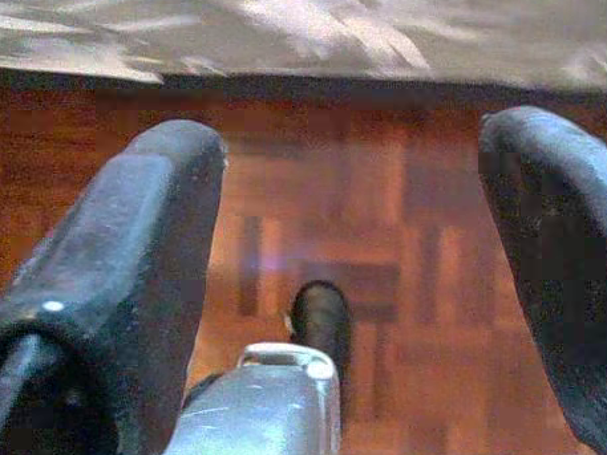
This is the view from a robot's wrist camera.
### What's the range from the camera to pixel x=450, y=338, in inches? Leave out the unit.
27.1

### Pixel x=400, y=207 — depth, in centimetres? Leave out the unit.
68.2

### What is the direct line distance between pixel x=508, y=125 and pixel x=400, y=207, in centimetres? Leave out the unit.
60.4

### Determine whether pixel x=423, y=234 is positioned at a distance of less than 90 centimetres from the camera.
yes

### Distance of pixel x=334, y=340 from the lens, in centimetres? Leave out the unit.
63.7

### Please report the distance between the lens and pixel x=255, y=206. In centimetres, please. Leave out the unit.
68.8

